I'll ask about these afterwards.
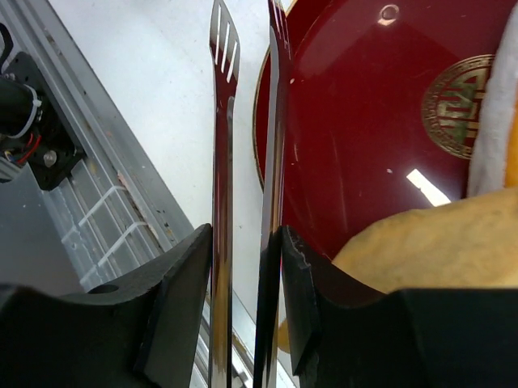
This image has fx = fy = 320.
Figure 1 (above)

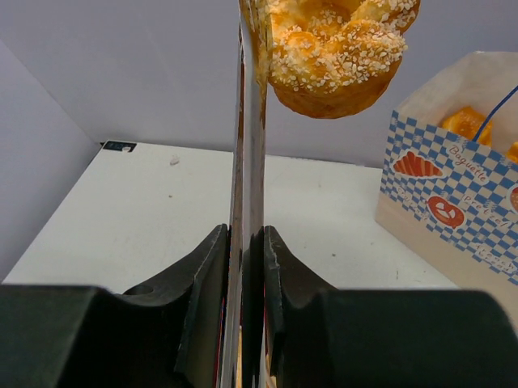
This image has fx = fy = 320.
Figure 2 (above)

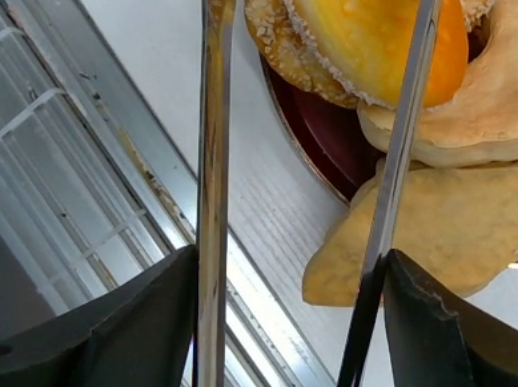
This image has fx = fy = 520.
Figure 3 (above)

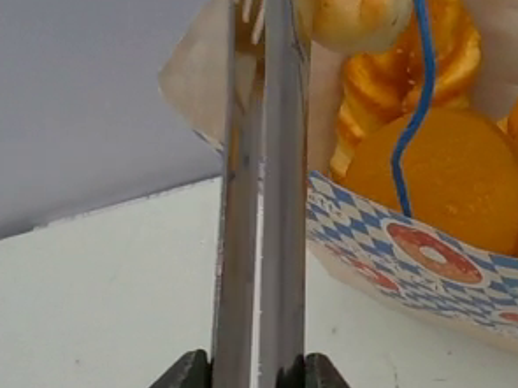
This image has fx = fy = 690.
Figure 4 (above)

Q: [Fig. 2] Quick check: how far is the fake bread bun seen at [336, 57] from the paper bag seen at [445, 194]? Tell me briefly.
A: I'd say 309 millimeters.
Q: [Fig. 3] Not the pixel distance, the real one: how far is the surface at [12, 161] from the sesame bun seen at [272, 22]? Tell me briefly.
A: Roughly 222 millimeters in a straight line.
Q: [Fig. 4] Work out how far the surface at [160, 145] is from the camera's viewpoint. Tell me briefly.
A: About 687 millimeters from the camera.
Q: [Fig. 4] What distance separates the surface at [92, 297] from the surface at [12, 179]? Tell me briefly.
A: About 150 millimeters.
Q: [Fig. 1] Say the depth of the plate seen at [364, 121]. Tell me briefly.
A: Depth: 230 millimeters.
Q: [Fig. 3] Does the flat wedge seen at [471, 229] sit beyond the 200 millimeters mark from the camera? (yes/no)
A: Yes
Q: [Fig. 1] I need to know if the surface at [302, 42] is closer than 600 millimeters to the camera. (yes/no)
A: Yes
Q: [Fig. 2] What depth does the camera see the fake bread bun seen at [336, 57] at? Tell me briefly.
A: About 181 millimeters from the camera.
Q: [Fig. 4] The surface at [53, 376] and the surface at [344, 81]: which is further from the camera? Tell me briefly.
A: Looks like the surface at [53, 376].
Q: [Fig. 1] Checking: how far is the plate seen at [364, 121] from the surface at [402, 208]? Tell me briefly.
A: Just about 68 millimeters.
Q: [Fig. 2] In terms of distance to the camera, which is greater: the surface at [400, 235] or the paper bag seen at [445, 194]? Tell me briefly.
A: The surface at [400, 235] is deeper.
